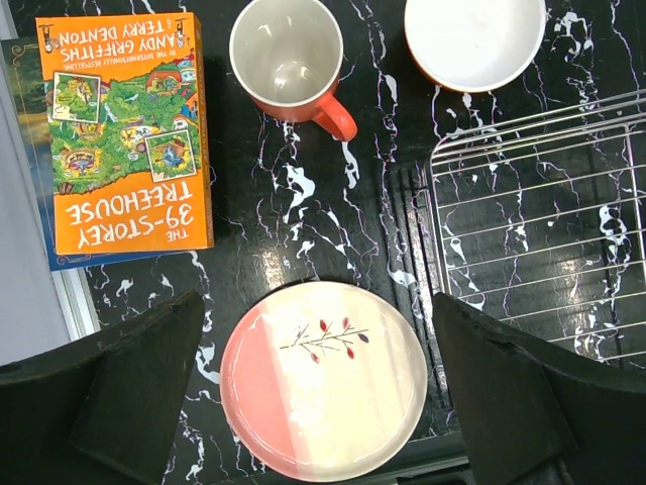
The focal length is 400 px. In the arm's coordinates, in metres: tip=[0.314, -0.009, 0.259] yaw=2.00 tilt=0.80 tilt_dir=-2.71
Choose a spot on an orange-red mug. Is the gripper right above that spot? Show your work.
Orange-red mug: at (286, 42)
Spot straight below the gripper: (322, 249)
Gap right in the image ≈ -0.034 m
Gap up in the image ≈ 0.181 m
Image right, in the arm's axes = (cos(yaw), sin(yaw)) = (cos(2.00), sin(2.00)) = (-0.416, 0.909)
Image up, in the arm's axes = (-sin(yaw), cos(yaw)) = (-0.909, -0.416)
Move = gap right × image right + gap up × image up = -0.034 × (-0.416, 0.909) + 0.181 × (-0.909, -0.416) = (-0.150, -0.106) m
Goal = tip + move = (0.314, -0.009) + (-0.150, -0.106) = (0.164, -0.115) m
Length of the move = √((-0.150)² + (-0.106)²) = 0.184 m
Lined up (within 0.02 m)? 0.184 ≥ 0.02, so no
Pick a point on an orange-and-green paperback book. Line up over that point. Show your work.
Orange-and-green paperback book: at (124, 75)
Spot straight below the gripper: (322, 249)
Gap right in the image ≈ -0.168 m
Gap up in the image ≈ 0.149 m
Image right, in the arm's axes = (cos(yaw), sin(yaw)) = (cos(2.00), sin(2.00)) = (-0.416, 0.909)
Image up, in the arm's axes = (-sin(yaw), cos(yaw)) = (-0.909, -0.416)
Move = gap right × image right + gap up × image up = -0.168 × (-0.416, 0.909) + 0.149 × (-0.909, -0.416) = (-0.066, -0.215) m
Goal = tip + move = (0.314, -0.009) + (-0.066, -0.215) = (0.248, -0.224) m
Length of the move = √((-0.066)² + (-0.215)²) = 0.225 m
Already lined up (within 0.02 m)? 0.225 ≥ 0.02, so no
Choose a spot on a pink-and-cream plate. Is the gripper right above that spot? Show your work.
Pink-and-cream plate: at (324, 376)
Spot straight below the gripper: (322, 249)
Gap right in the image ≈ 0.004 m
Gap up in the image ≈ -0.130 m
Image right, in the arm's axes = (cos(yaw), sin(yaw)) = (cos(2.00), sin(2.00)) = (-0.416, 0.909)
Image up, in the arm's axes = (-sin(yaw), cos(yaw)) = (-0.909, -0.416)
Move = gap right × image right + gap up × image up = 0.004 × (-0.416, 0.909) + (-0.130) × (-0.909, -0.416) = (0.117, 0.058) m
Goal = tip + move = (0.314, -0.009) + (0.117, 0.058) = (0.431, 0.049) m
Length of the move = √(0.117² + 0.058²) = 0.131 m
Lined up (within 0.02 m)? 0.131 ≥ 0.02, so no
